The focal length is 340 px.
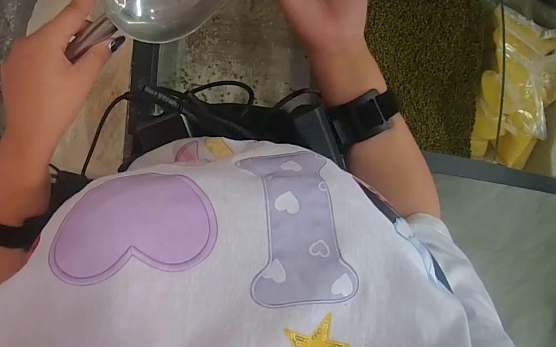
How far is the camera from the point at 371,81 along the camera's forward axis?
11.43 inches

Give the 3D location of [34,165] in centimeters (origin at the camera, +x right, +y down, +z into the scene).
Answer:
(-17.3, -0.6, 20.1)

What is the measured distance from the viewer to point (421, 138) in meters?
0.565

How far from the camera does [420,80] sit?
0.572 m

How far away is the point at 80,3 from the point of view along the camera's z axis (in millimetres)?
186

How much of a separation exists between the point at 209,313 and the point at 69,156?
568 millimetres

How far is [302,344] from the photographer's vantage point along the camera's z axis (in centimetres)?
13.8

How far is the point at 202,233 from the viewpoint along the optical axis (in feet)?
0.499

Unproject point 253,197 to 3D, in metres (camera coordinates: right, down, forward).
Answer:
(-0.012, 0.011, 0.166)

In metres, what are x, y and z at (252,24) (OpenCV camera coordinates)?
(-0.035, -0.282, 0.613)

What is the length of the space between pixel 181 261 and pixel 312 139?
17.8 centimetres

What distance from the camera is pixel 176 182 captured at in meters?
0.167

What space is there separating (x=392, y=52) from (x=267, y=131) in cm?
37.3

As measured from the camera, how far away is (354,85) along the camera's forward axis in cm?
28.8

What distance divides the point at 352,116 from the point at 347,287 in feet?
0.570

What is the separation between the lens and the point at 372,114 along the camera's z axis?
286mm
